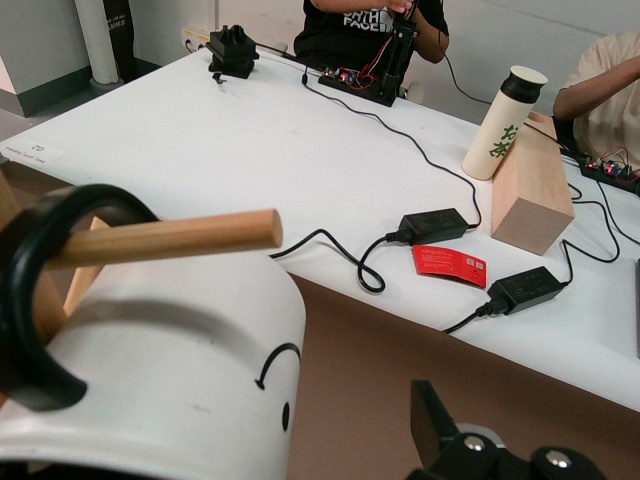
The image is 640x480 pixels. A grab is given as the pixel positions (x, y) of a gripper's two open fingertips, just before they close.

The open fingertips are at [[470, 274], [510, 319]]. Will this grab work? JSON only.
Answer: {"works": false, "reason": "slips"}

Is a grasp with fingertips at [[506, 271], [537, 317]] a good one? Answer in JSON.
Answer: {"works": true}

